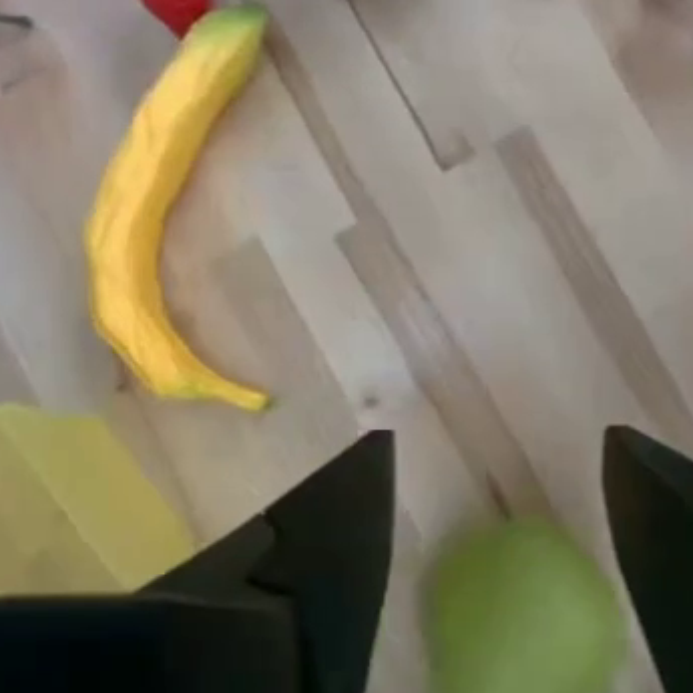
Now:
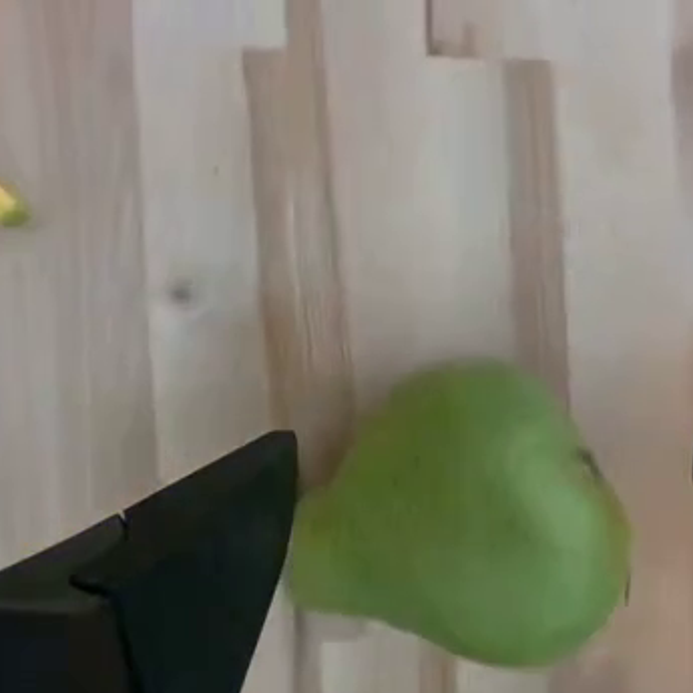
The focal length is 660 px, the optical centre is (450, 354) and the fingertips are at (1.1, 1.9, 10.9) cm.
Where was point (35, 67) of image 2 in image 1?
[239, 316]
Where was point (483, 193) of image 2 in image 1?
[524, 242]
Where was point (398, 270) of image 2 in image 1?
[493, 323]
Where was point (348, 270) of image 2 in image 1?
[461, 339]
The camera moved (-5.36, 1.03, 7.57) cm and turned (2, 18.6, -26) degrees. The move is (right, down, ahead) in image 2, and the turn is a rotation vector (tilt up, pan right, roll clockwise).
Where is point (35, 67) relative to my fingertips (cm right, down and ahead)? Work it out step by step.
Match in image 1: (239, 316)
Lens distortion: small
Corrected for the turn = (239, 316) rotated by (-2, -18.6, 26) degrees = (17, 177)
Shift in y = 177 - 67 = 110 px
Pixels from centre = 177 - 354 = -177 px
Depth = (focal length * move down - pixels from centre * move ahead) / shift = (660 * 1.03 - (-177) * 7.57) / 110 = (679.8 - (-1339.89)) / 110 = 2019.69 / 110 = 18.4 cm
Right of the camera: about -11.7 cm
Down from the camera: about -8.1 cm
From the fingertips = (right, down, depth) - fingertips = (-11.7, -8.1, 18.4) - (1.1, 1.9, 10.9) = (-12.8, -10.0, 7.5) cm
Would closing now pinch that exact spot? no
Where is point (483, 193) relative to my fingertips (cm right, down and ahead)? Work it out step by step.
Match in image 1: (524, 242)
Lens distortion: small
Corrected for the turn = (524, 242) rotated by (-2, -18.6, 26) degrees = (352, 260)
Shift in x = 352 - 483 = -131 px
Pixels from centre = 352 - 450 = -98 px
Depth = (focal length * move right - pixels from centre * move ahead) / shift = (660 * (-5.36) - (-98) * 7.57) / (-131) = (-3537.6 - (-741.86)) / (-131) = -2795.74 / (-131) = 21.3 cm
Right of the camera = (x - centre x) * depth / focal length = (483 - 450) * 21.3 / 660 = 1.1 cm
Down from the camera = (y - centre y) * depth / focal length = (193 - 354) * 21.3 / 660 = -5.2 cm
From the fingertips = (right, down, depth) - fingertips = (1.1, -5.2, 21.3) - (1.1, 1.9, 10.9) = (0.0, -7.1, 10.4) cm
Would closing now pinch that exact spot? no
